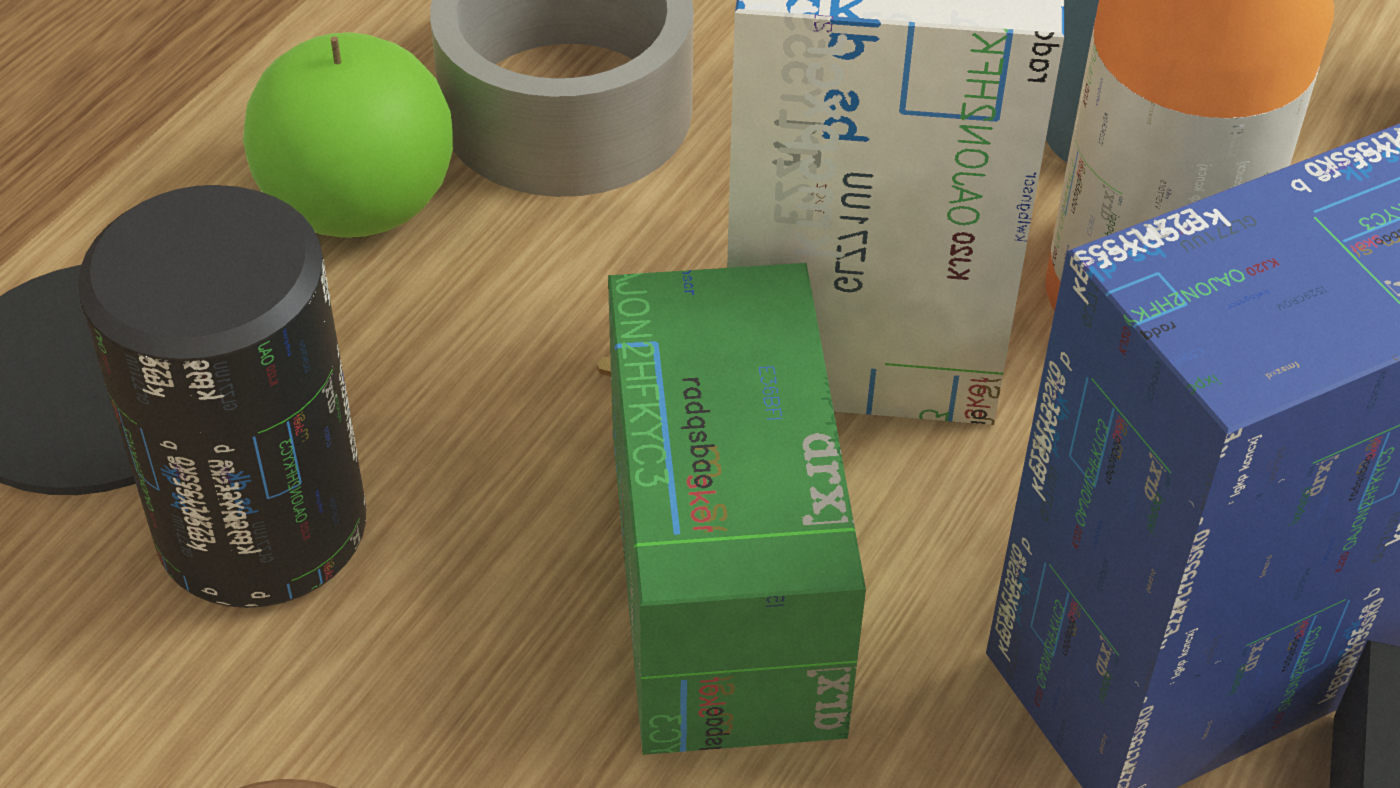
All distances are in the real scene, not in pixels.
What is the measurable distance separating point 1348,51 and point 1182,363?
391 millimetres

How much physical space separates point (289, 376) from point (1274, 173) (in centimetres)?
26.6

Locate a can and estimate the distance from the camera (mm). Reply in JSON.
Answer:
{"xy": [228, 391], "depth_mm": 575}

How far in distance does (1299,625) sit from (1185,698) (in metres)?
0.037

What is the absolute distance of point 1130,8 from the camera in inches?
25.01

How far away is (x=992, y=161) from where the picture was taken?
616 mm

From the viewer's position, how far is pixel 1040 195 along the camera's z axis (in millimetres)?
776

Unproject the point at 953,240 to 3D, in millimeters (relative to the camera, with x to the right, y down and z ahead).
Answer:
(76, -46, 642)

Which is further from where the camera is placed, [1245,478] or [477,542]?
[477,542]

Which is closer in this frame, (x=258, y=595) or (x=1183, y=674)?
(x=1183, y=674)

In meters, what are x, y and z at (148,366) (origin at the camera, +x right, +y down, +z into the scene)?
(-0.147, -0.007, 0.567)

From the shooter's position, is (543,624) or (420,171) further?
(420,171)

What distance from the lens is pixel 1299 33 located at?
627 mm

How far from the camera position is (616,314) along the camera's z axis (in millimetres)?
631

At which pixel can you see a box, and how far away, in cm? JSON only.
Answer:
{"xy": [732, 510], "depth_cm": 58.4}

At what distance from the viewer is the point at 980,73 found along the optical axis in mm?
592

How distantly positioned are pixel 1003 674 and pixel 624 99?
0.806ft

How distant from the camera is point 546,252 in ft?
2.476

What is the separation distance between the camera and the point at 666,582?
56.8 cm
